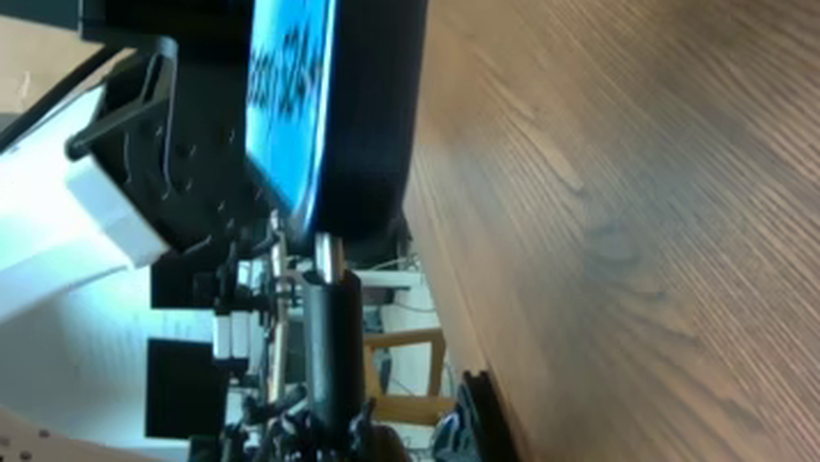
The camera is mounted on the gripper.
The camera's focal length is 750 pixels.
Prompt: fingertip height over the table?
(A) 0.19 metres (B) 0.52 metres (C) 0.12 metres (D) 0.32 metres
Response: (A)

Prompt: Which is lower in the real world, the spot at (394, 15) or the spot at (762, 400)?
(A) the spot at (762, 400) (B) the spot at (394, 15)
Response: (A)

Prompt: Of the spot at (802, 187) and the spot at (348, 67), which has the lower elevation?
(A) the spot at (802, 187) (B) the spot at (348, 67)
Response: (A)

